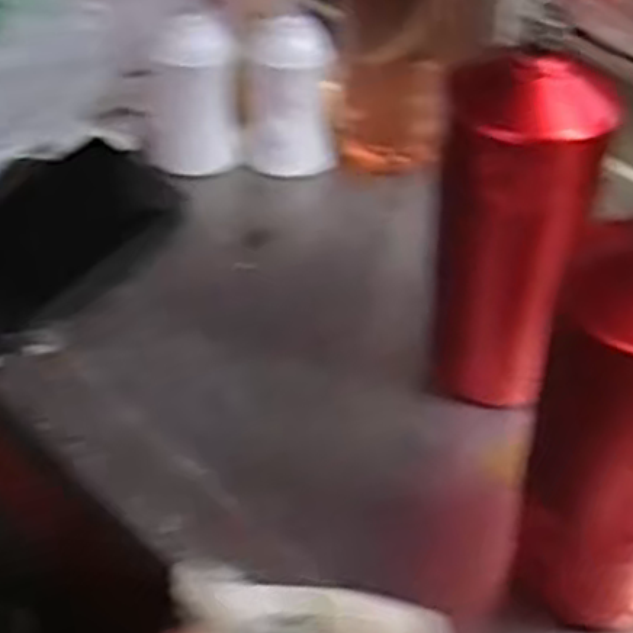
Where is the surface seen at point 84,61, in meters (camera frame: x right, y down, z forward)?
(-0.149, -0.166, 0.720)

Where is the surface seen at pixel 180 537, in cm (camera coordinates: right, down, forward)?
(-6.2, 10.2, 51.7)

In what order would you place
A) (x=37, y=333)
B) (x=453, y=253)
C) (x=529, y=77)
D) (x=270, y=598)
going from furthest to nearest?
(x=37, y=333)
(x=453, y=253)
(x=529, y=77)
(x=270, y=598)

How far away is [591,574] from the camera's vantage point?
457mm

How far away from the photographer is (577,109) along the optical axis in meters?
0.482

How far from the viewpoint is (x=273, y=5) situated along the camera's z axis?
85.0 centimetres

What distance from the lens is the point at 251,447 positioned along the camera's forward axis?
55.6cm

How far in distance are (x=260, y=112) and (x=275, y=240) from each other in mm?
91

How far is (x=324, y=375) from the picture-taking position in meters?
0.595

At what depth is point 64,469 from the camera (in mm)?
556

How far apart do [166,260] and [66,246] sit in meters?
0.059

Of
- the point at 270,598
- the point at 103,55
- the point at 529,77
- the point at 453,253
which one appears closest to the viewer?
the point at 270,598

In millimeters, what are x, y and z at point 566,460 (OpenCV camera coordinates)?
(100, 58, 428)

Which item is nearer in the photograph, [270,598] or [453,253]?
[270,598]

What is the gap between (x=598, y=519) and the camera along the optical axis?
43.7cm

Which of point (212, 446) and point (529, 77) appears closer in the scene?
point (529, 77)

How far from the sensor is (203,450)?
558 millimetres

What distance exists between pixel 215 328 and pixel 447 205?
0.162 m

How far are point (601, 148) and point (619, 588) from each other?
19.5cm

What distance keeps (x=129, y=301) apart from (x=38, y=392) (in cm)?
8.2

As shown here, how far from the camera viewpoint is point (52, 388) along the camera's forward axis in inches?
23.32

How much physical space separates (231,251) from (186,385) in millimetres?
119

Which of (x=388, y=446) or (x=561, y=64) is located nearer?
(x=561, y=64)
